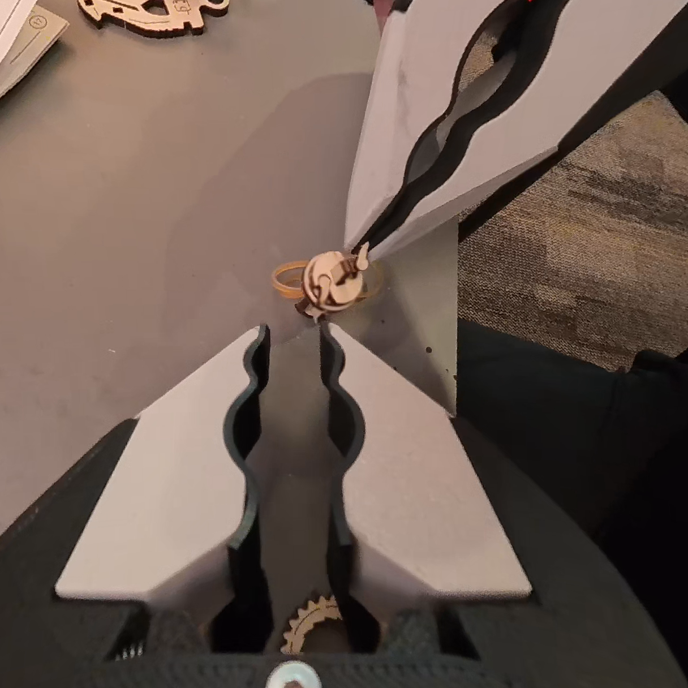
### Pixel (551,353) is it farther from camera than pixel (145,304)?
Yes.

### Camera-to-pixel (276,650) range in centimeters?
Approximately 14.4 cm.

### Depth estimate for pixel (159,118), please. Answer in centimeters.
Approximately 18.6 cm.

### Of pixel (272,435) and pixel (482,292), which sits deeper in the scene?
Pixel (482,292).

